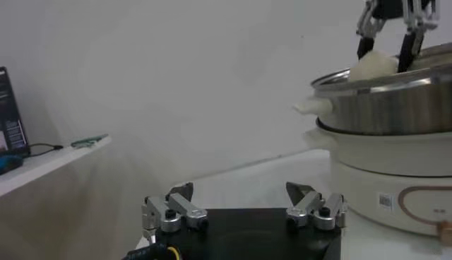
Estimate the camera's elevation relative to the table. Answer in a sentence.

It's 25.7 centimetres up.

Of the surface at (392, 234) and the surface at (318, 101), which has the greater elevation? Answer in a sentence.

It's the surface at (318, 101).

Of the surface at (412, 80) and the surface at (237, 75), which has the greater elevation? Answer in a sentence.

It's the surface at (237, 75).

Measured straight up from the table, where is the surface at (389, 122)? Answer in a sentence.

Its height is 16.3 centimetres.

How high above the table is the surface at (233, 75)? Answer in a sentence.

It's 27.2 centimetres up.

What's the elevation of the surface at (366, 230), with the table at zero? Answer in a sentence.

It's 0.0 centimetres up.

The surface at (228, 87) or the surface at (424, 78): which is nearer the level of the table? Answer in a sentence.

The surface at (424, 78) is lower.

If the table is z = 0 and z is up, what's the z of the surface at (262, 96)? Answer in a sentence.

Its height is 19.3 centimetres.

